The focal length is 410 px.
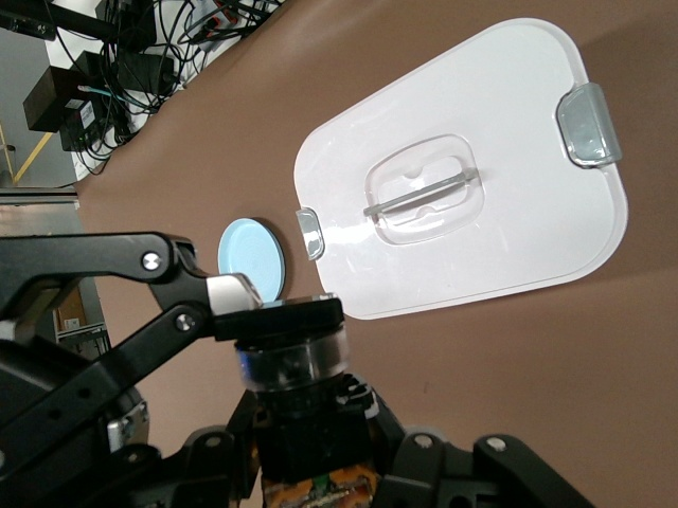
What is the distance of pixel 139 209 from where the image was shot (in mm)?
1028

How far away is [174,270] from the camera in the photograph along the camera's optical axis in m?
0.114

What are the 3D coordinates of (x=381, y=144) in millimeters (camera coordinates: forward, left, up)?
(438, -43, 119)

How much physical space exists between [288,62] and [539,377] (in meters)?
0.614

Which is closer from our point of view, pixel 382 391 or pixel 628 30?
pixel 628 30

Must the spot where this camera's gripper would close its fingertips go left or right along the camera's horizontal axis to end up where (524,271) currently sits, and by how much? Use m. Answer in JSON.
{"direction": "right", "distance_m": 0.175}

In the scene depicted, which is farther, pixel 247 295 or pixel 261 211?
pixel 261 211

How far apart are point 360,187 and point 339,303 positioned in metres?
0.350

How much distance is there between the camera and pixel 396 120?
1.391ft

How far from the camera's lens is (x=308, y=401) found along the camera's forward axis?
0.118 m

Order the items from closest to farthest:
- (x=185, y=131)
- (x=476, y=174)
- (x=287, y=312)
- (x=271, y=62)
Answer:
(x=287, y=312), (x=476, y=174), (x=271, y=62), (x=185, y=131)

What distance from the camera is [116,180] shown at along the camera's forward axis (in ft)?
3.544

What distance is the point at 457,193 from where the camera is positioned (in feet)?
1.299

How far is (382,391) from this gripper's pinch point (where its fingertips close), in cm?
52.7

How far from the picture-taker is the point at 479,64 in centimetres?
36.7

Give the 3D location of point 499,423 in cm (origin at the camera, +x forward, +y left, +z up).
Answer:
(55.4, -21.5, -22.9)

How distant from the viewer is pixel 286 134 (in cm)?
71.0

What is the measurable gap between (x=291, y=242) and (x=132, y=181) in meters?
0.554

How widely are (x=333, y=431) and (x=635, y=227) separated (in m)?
0.461

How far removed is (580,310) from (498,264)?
0.179 meters

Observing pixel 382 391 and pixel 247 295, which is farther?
pixel 382 391

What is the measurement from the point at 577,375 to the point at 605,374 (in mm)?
29

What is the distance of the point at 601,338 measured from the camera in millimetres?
471

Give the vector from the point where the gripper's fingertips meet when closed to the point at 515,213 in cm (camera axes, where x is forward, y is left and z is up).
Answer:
(20.1, -16.6, 9.8)

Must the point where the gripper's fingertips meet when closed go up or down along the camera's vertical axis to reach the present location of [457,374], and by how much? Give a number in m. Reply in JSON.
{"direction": "down", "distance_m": 0.109}

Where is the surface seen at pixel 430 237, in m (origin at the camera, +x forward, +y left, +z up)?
(0.417, -0.091, 0.018)

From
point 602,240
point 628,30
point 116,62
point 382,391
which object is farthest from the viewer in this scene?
point 116,62
